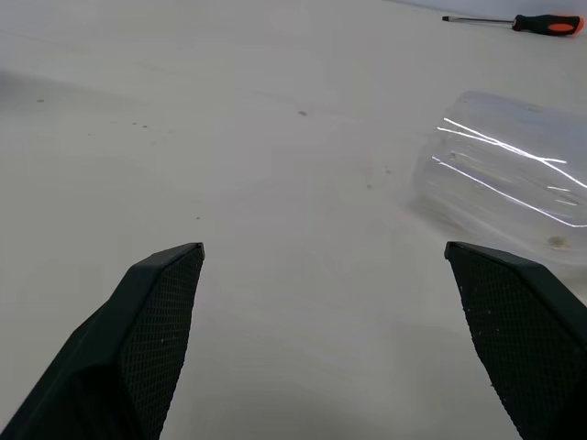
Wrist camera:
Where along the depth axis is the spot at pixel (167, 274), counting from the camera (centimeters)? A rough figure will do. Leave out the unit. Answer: 8
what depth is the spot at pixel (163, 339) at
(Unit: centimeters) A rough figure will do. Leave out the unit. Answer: 7
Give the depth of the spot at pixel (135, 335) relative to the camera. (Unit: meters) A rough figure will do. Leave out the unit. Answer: 0.06
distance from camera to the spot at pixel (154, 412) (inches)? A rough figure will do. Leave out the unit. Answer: 3
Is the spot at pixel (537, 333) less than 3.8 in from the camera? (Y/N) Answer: Y
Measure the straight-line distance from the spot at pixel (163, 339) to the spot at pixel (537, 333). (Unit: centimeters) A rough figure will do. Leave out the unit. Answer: 7
